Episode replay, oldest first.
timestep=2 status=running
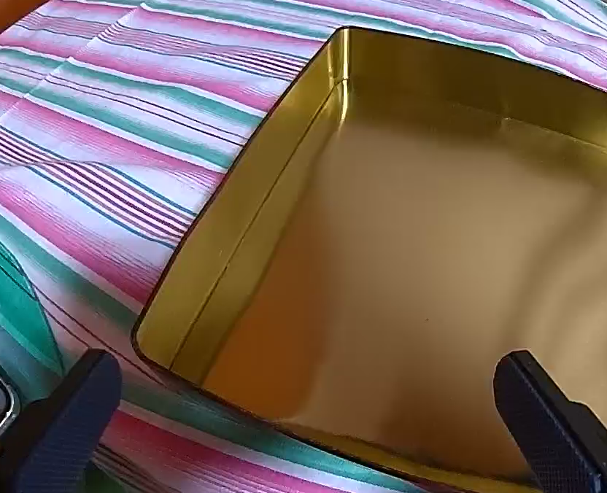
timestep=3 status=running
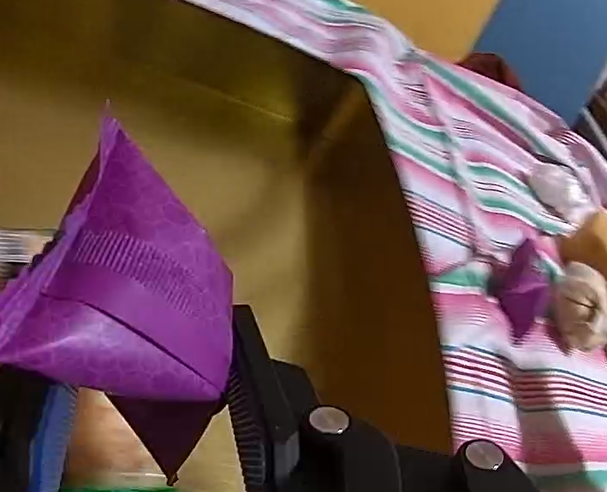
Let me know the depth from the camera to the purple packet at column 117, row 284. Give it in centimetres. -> 8.5
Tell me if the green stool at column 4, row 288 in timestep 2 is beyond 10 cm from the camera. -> Yes
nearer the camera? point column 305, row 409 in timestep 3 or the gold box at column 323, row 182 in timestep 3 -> point column 305, row 409 in timestep 3
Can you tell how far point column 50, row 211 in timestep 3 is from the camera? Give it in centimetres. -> 20.6
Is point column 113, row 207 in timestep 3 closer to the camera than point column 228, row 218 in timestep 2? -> Yes
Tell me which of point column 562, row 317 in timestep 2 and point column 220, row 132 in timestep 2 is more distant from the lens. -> point column 220, row 132 in timestep 2
